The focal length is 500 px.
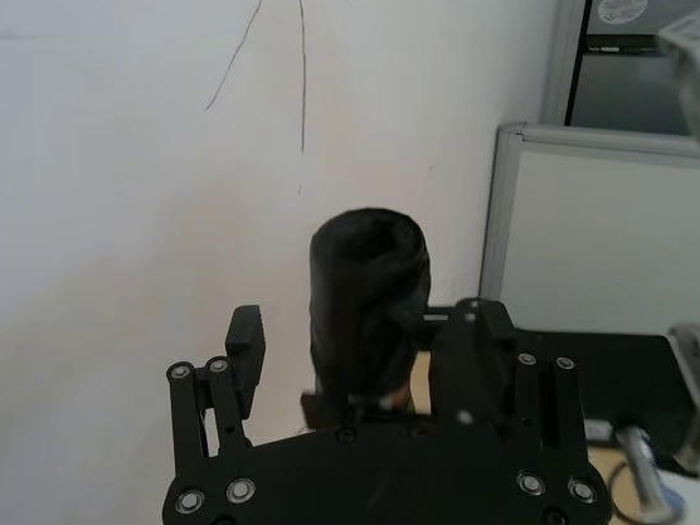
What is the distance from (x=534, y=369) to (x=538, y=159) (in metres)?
0.597

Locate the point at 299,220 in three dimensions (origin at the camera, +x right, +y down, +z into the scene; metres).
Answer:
(-0.033, -0.027, 0.322)

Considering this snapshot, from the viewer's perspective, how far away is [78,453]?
21.8 centimetres

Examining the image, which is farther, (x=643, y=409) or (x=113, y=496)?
(x=113, y=496)

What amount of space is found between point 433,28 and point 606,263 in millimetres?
432

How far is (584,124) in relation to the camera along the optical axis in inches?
37.74

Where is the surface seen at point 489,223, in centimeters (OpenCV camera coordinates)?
(21.1, -5.9, 74.9)

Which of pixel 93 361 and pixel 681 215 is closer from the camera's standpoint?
pixel 93 361

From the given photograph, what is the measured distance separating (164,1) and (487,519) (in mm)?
216

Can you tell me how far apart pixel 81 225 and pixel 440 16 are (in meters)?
0.369

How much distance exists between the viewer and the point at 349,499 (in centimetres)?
11.5

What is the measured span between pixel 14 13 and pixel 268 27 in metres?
0.126

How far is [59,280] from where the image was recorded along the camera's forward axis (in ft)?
0.630

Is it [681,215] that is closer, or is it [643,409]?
[643,409]

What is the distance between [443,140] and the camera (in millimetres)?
515

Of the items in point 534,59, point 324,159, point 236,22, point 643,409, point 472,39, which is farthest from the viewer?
point 534,59

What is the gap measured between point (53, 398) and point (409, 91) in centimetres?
34.2

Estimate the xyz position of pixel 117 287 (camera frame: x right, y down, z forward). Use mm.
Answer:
(-101, 11, 216)

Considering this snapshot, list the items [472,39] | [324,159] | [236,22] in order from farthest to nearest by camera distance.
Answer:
1. [472,39]
2. [324,159]
3. [236,22]

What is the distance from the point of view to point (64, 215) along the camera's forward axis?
0.617 feet

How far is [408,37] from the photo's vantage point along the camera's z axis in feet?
1.298

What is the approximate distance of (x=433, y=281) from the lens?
58.3 cm

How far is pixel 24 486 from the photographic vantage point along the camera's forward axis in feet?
0.655
